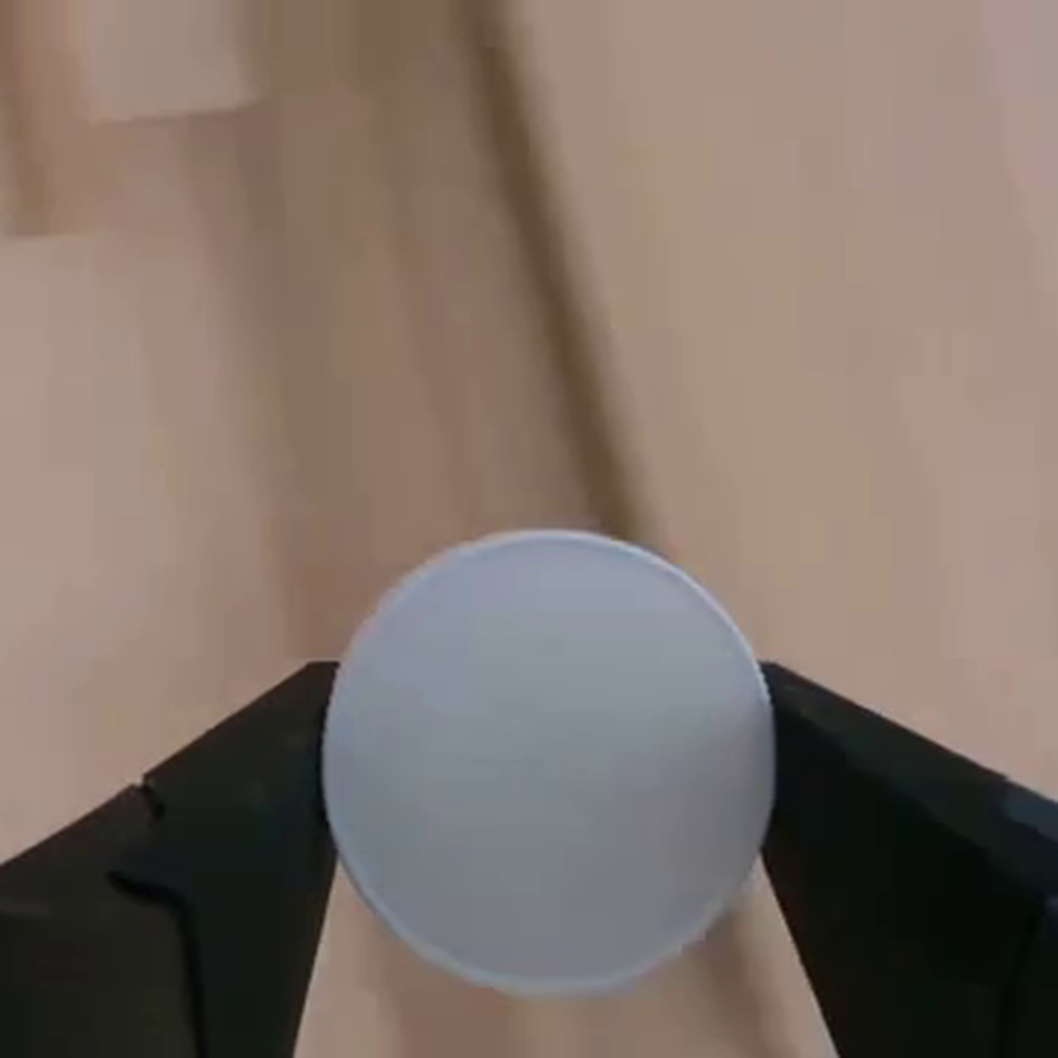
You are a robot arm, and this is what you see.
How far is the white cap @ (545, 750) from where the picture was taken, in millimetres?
90 mm.
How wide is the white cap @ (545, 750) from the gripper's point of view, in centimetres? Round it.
4 cm.
